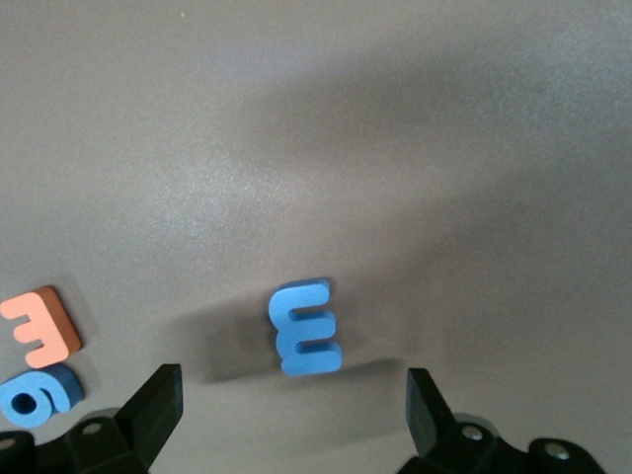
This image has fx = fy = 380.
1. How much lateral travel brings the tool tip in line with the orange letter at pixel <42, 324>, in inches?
4.1 inches to the left
